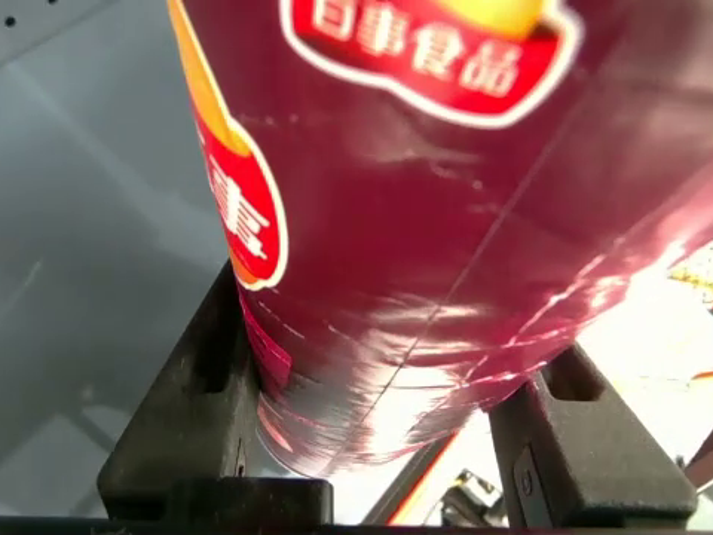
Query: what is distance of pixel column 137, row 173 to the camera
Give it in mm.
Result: 216 mm.
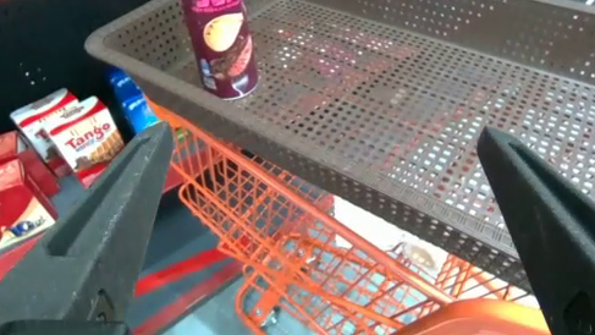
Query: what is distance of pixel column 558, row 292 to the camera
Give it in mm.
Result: 88 mm.
